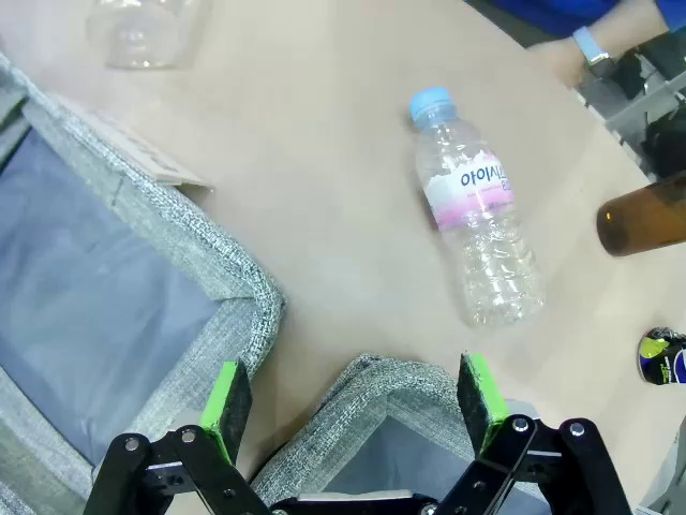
**Question:** Estimate depth: point <584, 439>. Answer in cm.
**Answer:** around 8.2 cm

**Question:** Give the depth of point <153, 423> relative to the camera. Answer in cm.
**Answer:** around 20.6 cm

**Question:** is point <108, 329> further away than 52 cm from cam
Reply YES or NO.
**Answer:** NO

**Question:** From the camera, how far is point <158, 115> (cm)?
**Answer:** around 25.7 cm

**Question:** Quick one: depth of point <249, 179> (cm)?
**Answer:** around 26.1 cm

